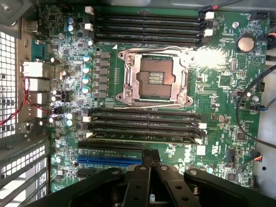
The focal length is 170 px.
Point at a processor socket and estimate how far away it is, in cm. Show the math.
Pixel: (153, 77)
Edge pixels: (124, 79), (187, 76)
Apparent size = √((187 − 124)² + (79 − 76)²) = 63 px
Actual size ≈ 8.2 cm
Distance = focal length × actual size ÷ apparent size = 170 × 8.2 ÷ 63 = 22.1 cm
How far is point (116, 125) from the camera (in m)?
0.229
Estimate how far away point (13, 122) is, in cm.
19.5
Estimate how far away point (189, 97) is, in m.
0.226
